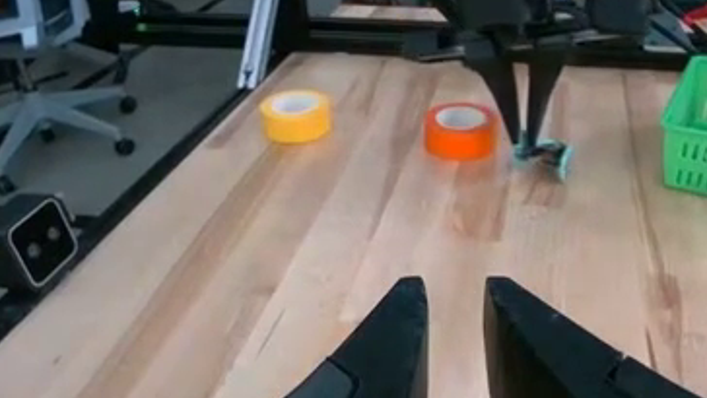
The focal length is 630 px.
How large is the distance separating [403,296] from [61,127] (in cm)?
283.6

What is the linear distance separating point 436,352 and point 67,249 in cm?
24.8

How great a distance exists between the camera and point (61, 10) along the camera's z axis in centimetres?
214.9

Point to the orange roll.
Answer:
(459, 129)

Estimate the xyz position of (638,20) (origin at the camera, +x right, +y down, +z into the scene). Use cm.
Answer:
(19.8, -12.4, 42.1)

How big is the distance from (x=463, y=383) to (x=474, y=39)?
26.1 centimetres

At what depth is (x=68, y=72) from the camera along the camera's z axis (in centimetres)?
312.7

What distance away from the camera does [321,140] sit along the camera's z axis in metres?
0.565

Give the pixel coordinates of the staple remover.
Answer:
(544,156)

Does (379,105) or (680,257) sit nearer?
(680,257)

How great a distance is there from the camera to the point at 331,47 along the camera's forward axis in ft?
2.459

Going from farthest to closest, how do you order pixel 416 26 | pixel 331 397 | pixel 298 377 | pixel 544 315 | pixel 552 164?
1. pixel 416 26
2. pixel 552 164
3. pixel 298 377
4. pixel 544 315
5. pixel 331 397

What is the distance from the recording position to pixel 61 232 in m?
0.420

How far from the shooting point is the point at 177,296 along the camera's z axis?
40.2 centimetres

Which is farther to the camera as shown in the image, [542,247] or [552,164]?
[552,164]

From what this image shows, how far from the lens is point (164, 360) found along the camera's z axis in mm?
358

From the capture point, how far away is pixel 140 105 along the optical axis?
2785 mm

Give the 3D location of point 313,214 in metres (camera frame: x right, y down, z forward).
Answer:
(-0.028, 0.011, 0.468)

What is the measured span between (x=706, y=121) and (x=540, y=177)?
177 millimetres
